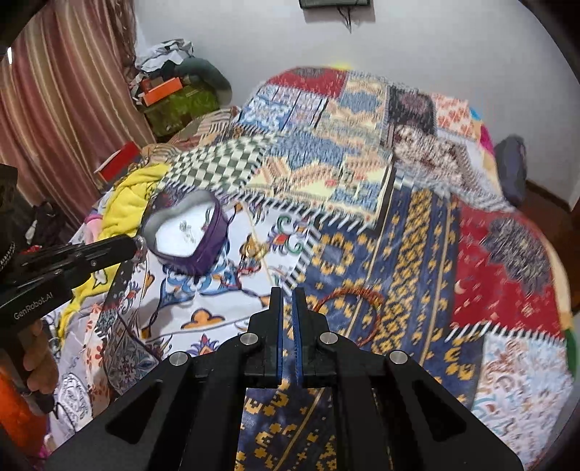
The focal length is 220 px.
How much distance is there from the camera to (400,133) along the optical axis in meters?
0.447

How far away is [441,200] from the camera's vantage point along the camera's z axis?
198 mm

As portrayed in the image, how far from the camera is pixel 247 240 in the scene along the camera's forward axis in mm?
243

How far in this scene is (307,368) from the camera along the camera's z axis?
6.6cm

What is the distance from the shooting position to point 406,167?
1.135 feet

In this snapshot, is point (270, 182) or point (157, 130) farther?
point (157, 130)

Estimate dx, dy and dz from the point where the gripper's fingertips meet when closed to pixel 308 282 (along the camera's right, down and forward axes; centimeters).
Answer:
(2.3, 0.4, 7.5)

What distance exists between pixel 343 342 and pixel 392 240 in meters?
0.157

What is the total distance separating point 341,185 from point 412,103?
19.37 inches

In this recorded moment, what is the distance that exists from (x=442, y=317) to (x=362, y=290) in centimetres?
8.1

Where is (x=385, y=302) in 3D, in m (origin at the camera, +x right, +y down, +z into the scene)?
(0.092, 0.057, 0.180)

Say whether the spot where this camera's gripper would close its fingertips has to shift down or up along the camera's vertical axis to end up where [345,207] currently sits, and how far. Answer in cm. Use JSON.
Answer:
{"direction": "up", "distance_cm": 6.9}

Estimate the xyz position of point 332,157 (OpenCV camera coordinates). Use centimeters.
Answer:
(6.4, -10.6, 27.1)

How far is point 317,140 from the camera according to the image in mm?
329

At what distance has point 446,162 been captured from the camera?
381mm

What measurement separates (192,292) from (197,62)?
1.676 m

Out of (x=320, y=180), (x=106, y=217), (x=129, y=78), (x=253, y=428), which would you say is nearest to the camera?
(x=253, y=428)

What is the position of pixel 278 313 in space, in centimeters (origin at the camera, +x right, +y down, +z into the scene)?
(-0.2, 3.3, 9.6)

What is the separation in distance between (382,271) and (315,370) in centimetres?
15.5

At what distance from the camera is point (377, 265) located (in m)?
0.199

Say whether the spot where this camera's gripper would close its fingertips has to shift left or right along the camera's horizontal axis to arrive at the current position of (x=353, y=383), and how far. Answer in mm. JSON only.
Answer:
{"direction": "right", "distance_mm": 20}

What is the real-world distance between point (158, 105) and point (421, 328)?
70.55 inches

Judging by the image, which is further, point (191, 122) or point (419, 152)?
point (191, 122)

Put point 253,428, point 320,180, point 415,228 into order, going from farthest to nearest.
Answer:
1. point 320,180
2. point 415,228
3. point 253,428

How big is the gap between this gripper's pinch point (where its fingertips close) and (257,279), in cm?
8.5

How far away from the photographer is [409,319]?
0.164 m

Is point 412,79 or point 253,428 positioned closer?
point 253,428
